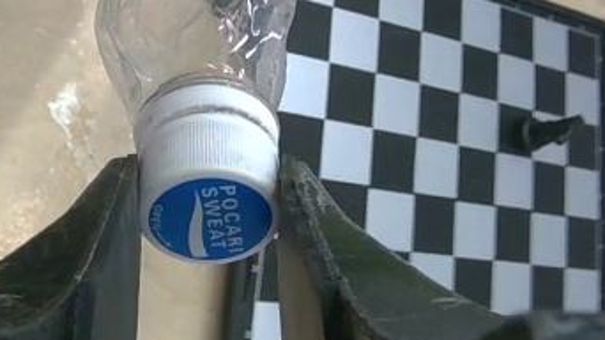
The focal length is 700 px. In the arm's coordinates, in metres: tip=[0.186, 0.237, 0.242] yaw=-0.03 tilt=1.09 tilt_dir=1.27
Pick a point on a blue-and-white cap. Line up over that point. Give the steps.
Blue-and-white cap: pixel (207, 190)
Going straight down, the gripper lands at: (210, 177)
Gap right in the picture ≈ -0.008 m
Gap up in the picture ≈ -0.003 m
Picture right, in the arm's axes = (cos(yaw), sin(yaw)) = (cos(-0.03), sin(-0.03)) = (1.000, -0.030)
Picture up, in the arm's axes = (-sin(yaw), cos(yaw)) = (0.030, 1.000)
Move = gap right × picture right + gap up × picture up = -0.008 × (1.000, -0.030) + (-0.003) × (0.030, 1.000) = (-0.008, -0.003) m
Goal = tip + move = (0.186, 0.237) + (-0.008, -0.003) = (0.178, 0.234) m
Length of the move = √((-0.008)² + (-0.003)²) = 0.009 m
Lined up before moving (within 0.02 m)? 0.009 < 0.02, so yes
